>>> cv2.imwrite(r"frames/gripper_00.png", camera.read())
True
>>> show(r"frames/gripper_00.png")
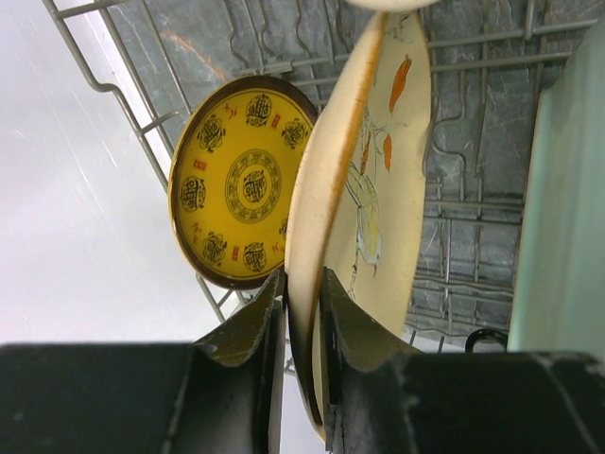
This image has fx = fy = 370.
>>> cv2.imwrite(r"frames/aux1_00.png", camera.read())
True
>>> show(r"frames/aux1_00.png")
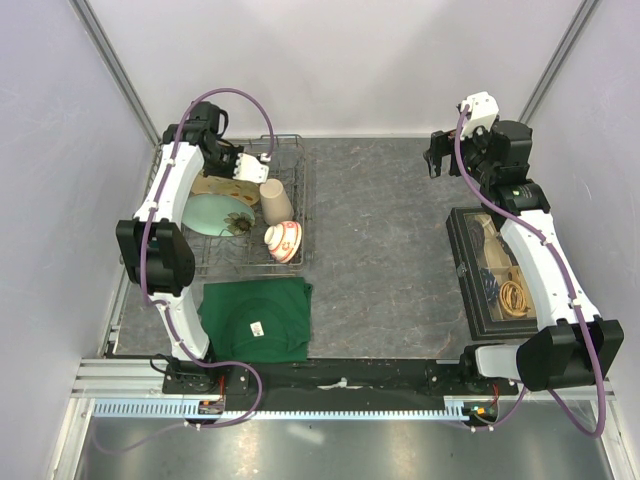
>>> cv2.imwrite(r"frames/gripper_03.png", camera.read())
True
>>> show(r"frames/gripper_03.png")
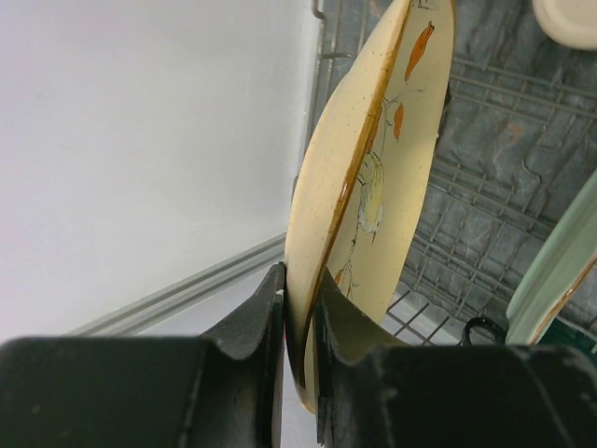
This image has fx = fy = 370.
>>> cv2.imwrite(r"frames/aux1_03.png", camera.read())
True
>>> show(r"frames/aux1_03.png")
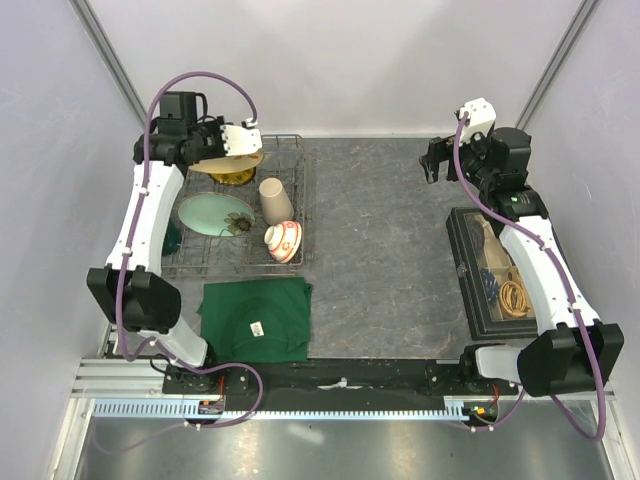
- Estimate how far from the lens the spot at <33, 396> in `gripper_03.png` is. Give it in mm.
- 31mm
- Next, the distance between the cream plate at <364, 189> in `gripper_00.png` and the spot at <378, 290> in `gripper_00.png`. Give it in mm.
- 65mm
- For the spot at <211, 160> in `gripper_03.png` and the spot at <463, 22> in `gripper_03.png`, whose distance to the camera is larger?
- The spot at <211, 160> in `gripper_03.png`
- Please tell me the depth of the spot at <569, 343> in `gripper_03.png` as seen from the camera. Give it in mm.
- 335mm
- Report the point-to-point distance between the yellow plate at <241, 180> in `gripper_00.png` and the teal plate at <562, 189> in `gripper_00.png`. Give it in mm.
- 202mm
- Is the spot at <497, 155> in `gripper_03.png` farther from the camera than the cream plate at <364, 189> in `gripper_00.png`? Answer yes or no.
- Yes
